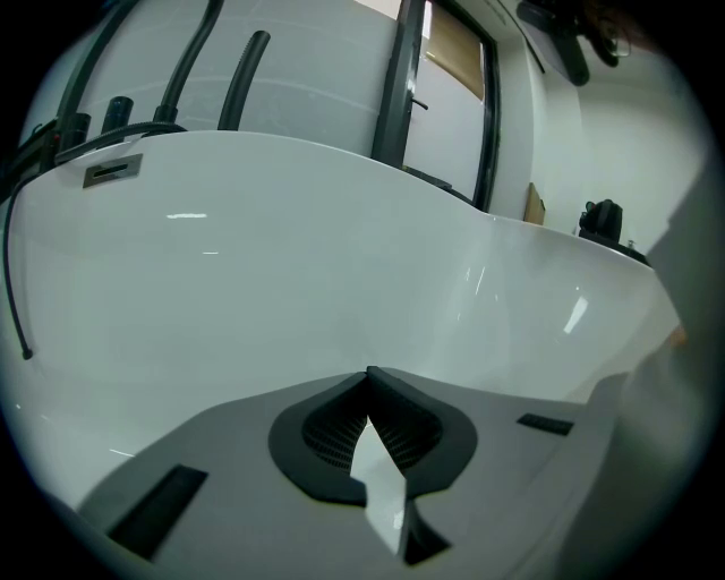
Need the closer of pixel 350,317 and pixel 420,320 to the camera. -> pixel 350,317
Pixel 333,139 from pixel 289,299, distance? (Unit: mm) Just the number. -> 712
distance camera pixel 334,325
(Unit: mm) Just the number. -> 236
